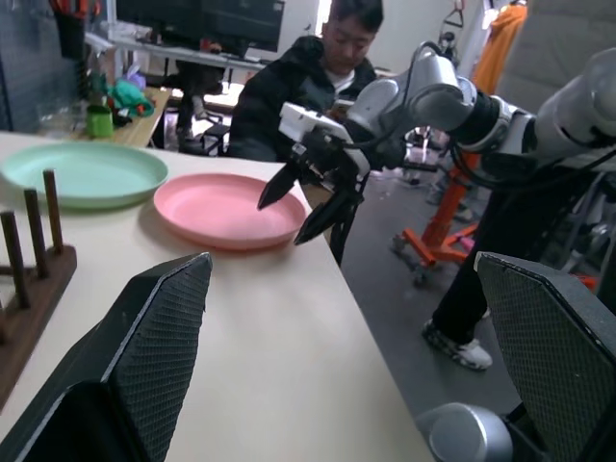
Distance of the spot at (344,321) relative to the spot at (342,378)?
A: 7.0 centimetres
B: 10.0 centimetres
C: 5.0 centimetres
A

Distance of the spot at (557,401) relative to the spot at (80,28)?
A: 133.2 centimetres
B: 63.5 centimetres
A

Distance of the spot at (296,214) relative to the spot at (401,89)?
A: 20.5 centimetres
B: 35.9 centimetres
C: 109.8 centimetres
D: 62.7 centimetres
A

